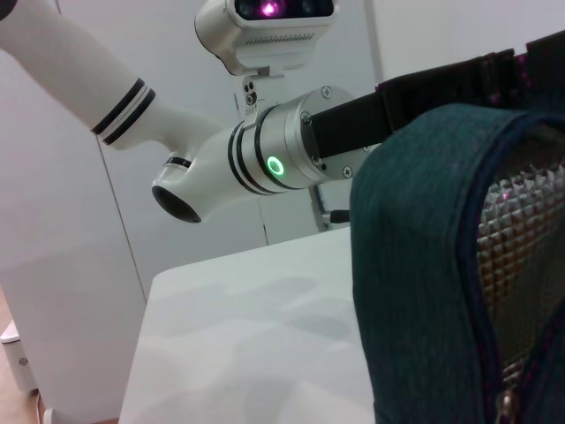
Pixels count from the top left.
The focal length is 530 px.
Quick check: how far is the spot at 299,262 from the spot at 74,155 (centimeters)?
85.5 cm
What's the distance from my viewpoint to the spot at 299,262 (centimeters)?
65.5 cm
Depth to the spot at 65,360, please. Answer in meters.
1.431 m
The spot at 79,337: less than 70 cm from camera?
no
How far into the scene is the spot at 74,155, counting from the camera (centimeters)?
129.7 cm
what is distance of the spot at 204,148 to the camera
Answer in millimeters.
429 mm
